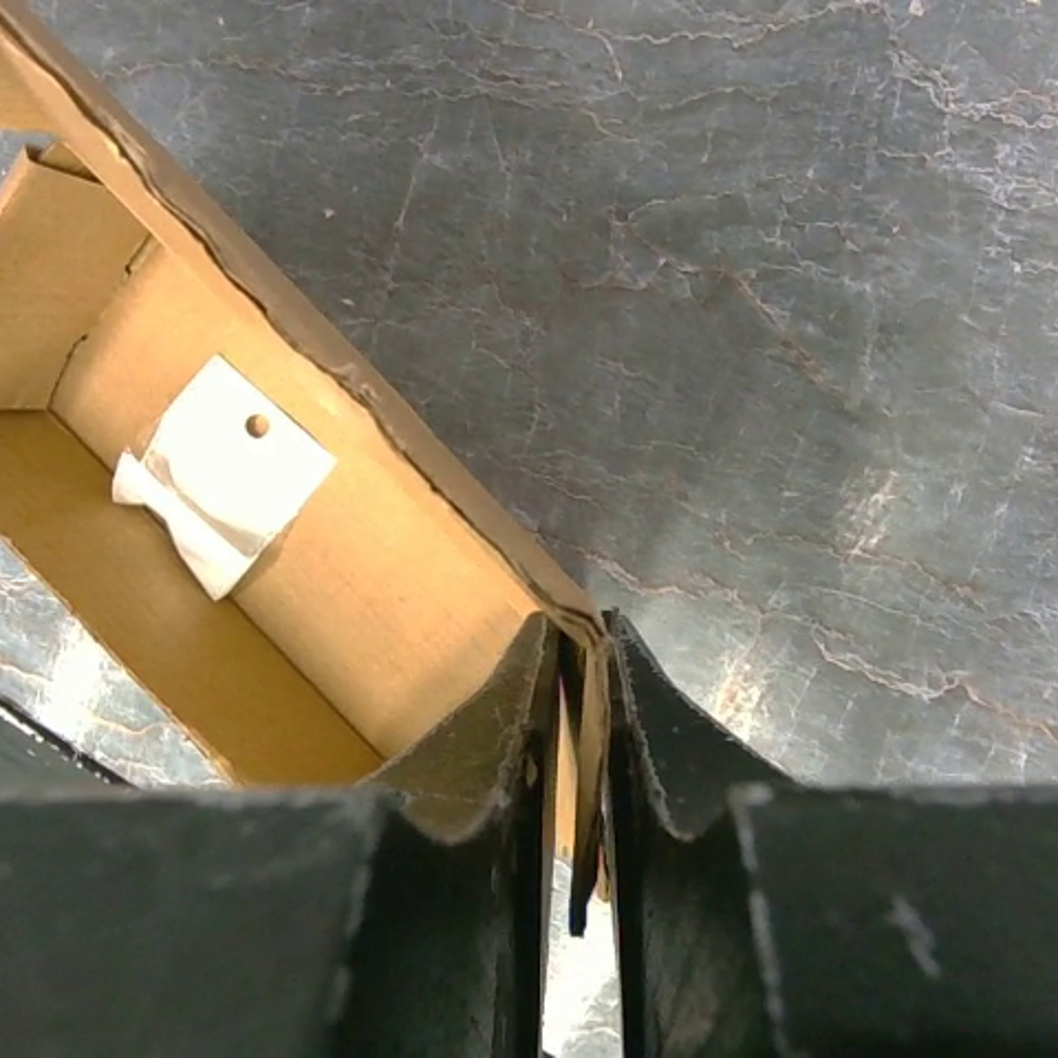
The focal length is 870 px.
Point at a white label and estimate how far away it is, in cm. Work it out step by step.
Pixel: (228, 472)
Edges: (158, 422), (278, 533)
Apparent span = √((278 - 158)² + (533 - 422)²) = 163 px
Real span ≈ 5.1 cm
Depth = focal length · real span / apparent span = 870 · 5.1 / 163 = 27.2 cm
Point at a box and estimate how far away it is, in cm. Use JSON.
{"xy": [104, 276], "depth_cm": 25.9}
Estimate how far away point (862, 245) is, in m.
0.22
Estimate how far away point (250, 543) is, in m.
0.27
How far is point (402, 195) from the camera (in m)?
0.25
